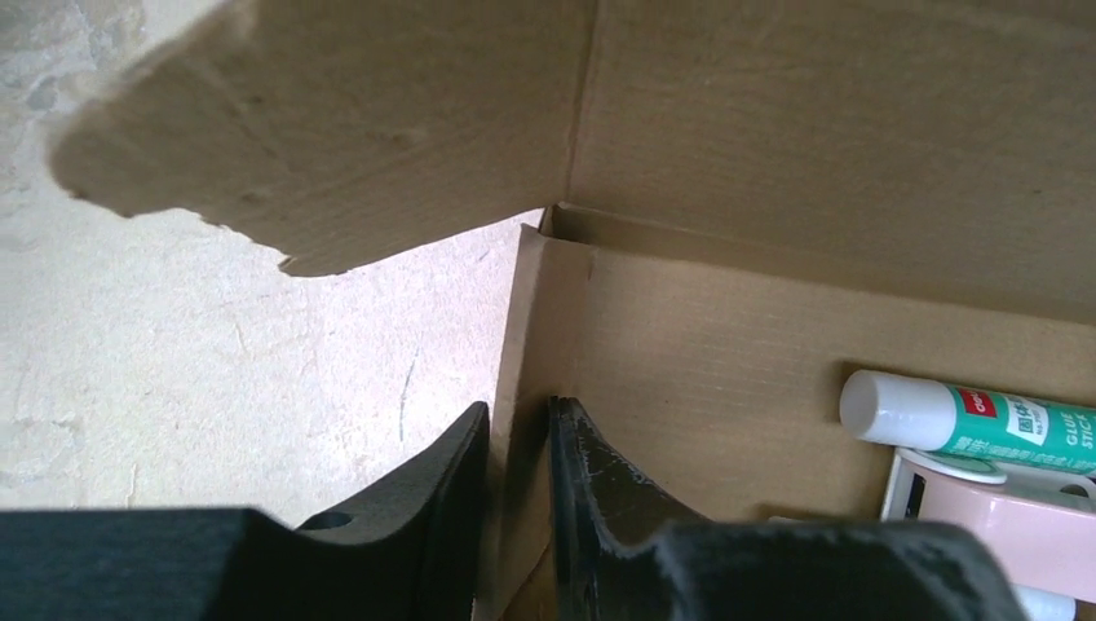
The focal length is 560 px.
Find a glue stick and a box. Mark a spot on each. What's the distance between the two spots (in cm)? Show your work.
Glue stick: at (926, 414), depth: about 14.6 cm
Box: at (808, 162), depth: about 7.6 cm
Difference in the image plane: about 7.9 cm
Depth difference = 14.6 - 7.6 = 7.0 cm
Straight-line distance = sqrt(difference in the image plane^2 + depth difference^2) = sqrt(7.9^2 + 7.0^2) = 10.6 cm
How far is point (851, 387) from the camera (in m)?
0.158
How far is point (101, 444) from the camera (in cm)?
20.6
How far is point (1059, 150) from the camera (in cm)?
6.7
